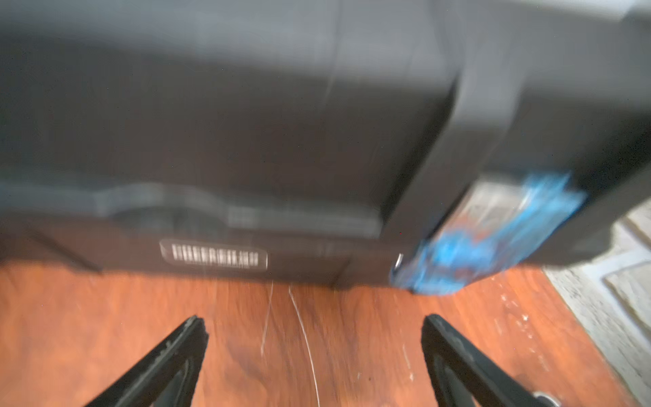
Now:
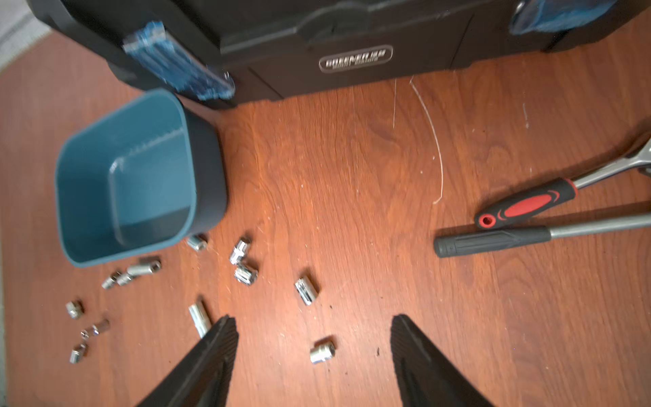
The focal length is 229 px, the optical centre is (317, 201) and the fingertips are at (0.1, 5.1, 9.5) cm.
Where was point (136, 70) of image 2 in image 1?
out of view
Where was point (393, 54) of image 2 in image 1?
[268, 266]
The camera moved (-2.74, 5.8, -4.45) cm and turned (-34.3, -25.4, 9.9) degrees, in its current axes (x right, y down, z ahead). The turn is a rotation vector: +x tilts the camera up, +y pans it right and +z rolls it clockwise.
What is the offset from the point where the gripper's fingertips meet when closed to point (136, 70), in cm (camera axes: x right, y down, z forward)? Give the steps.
Match in image 1: out of view, so can't triangulate
Depth by eye ~ 19.2 cm
Right of the camera ~ -15.3 cm
Down from the camera ~ -10.3 cm
From the fingertips = (right, down, depth) - fingertips = (-15.3, -10.3, 19.2) - (0.1, 5.1, 9.5) = (-15.4, -15.4, 9.7) cm
Would closing now pinch that exact spot? no
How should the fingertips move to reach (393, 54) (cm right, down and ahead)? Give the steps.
Match in image 1: (268, 266)
Lens distortion: small, but non-square pixels can throw off triangulation
Depth by eye ~ 18.4 cm
Right of the camera ~ 6.1 cm
Down from the camera ~ -11.1 cm
From the fingertips = (right, down, depth) - fingertips = (6.1, -11.1, 18.4) - (0.1, 5.1, 9.5) = (6.0, -16.2, 8.9) cm
Would closing now pinch that exact spot? no
